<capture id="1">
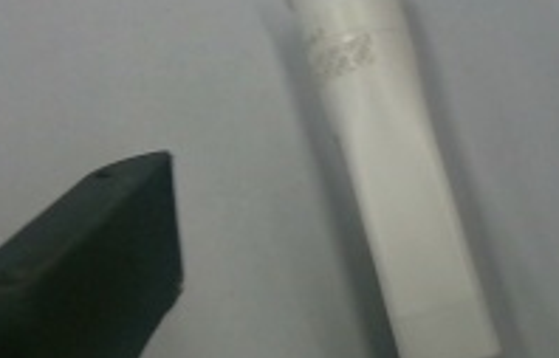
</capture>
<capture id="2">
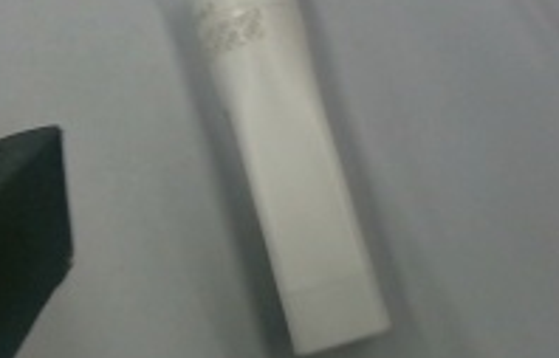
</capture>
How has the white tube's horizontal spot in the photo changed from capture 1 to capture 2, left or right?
left
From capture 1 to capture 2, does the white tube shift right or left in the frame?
left
